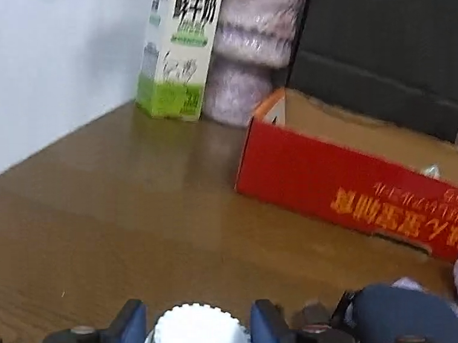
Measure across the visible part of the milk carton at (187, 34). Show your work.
Actual size ≈ 9.2 cm
Edges: (146, 26), (214, 39)
Apparent size = √((214 - 146)² + (39 - 26)²) = 69 px
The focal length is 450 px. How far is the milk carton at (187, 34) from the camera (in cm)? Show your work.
Distance from the camera = focal length · actual size / apparent size = 450 · 9.2 / 69 = 60.0 cm
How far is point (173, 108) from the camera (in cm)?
58.9
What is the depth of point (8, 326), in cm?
19.9
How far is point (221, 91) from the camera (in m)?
0.614
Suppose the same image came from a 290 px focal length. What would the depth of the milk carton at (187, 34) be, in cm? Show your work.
Distance from the camera = focal length · actual size / apparent size = 290 · 9.2 / 69 = 38.7 cm
